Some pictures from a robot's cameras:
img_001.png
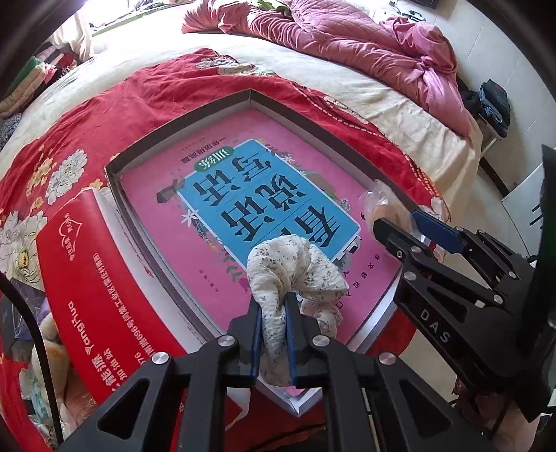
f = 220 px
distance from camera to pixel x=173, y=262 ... 17 cm.
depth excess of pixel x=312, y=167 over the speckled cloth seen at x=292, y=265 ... 11 cm.
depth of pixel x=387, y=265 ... 19 cm.
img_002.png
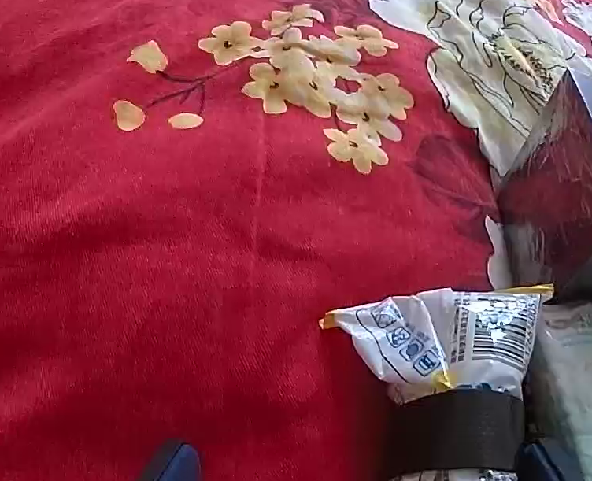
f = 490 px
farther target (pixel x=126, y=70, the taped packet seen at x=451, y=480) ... Pixel x=126, y=70.
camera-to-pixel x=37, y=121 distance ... 15 cm.
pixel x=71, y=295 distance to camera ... 12 cm.
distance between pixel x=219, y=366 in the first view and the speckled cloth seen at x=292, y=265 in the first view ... 7 cm.
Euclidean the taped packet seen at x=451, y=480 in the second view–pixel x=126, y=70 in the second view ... 17 cm.
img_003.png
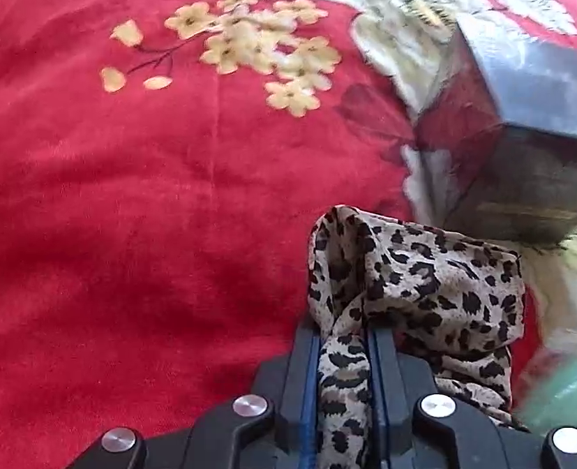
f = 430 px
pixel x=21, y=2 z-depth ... 18 cm.
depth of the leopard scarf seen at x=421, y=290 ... 10 cm.
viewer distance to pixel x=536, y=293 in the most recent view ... 17 cm.
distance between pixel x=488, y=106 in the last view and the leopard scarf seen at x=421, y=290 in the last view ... 8 cm.
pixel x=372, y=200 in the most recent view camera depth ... 17 cm.
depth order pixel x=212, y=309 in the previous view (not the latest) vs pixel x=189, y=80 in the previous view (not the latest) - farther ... Pixel x=189, y=80 in the previous view (not the latest).
